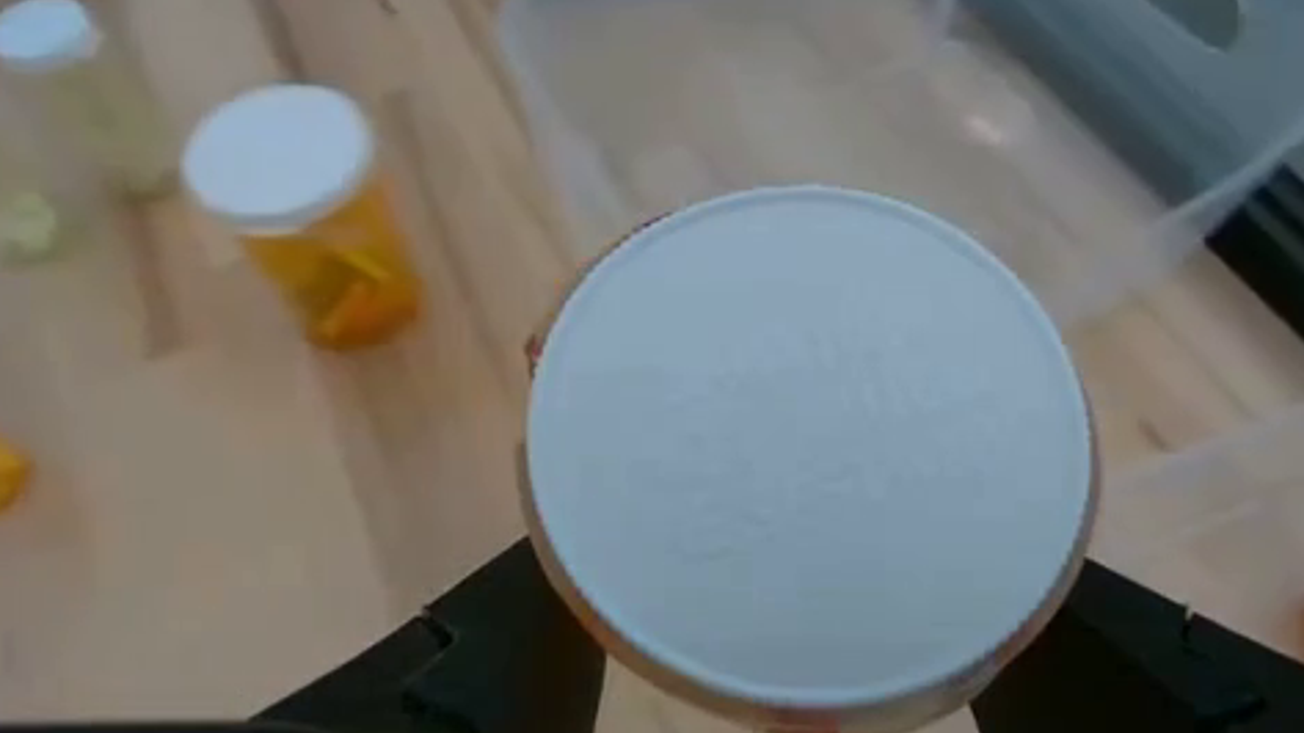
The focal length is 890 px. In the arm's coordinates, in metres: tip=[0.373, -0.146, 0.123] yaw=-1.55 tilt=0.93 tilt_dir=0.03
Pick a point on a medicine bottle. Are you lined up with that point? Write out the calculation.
Medicine bottle: at (809, 445)
Where the gripper would land if lowered straight down: (789, 535)
Offset right in the image ≈ -0.002 m
Offset up in the image ≈ -0.010 m (measured parallel to the ground, though from here the point appears above the landing spot)
Image right, in the arm's axes = (cos(yaw), sin(yaw)) = (cos(-1.55), sin(-1.55)) = (0.021, -1.000)
Image up, in the arm's axes = (-sin(yaw), cos(yaw)) = (1.000, 0.021)
Move = offset right · image right + offset up · image up = -0.002 · (0.021, -1.000) + (-0.010) · (1.000, 0.021) = (-0.010, 0.002) m
New position = tip + move = (0.373, -0.146) + (-0.010, 0.002) = (0.363, -0.144) m
Distance to move = √((-0.010)² + 0.002²) = 0.010 m
Lined up (within 0.02 m)? 0.010 < 0.02, so yes
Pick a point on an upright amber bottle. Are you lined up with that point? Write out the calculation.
Upright amber bottle: at (301, 210)
Where the gripper would land if lowered straight down: (789, 535)
Offset right in the image ≈ -0.108 m
Offset up in the image ≈ 0.107 m
Image right, in the arm's axes = (cos(yaw), sin(yaw)) = (cos(-1.55), sin(-1.55)) = (0.021, -1.000)
Image up, in the arm's axes = (-sin(yaw), cos(yaw)) = (1.000, 0.021)
Move = offset right · image right + offset up · image up = -0.108 · (0.021, -1.000) + 0.107 · (1.000, 0.021) = (0.105, 0.110) m
New position = tip + move = (0.373, -0.146) + (0.105, 0.110) = (0.478, -0.036) m
Distance to move = √(0.105² + 0.110²) = 0.152 m
Lined up (within 0.02 m)? 0.152 ≥ 0.02, so no
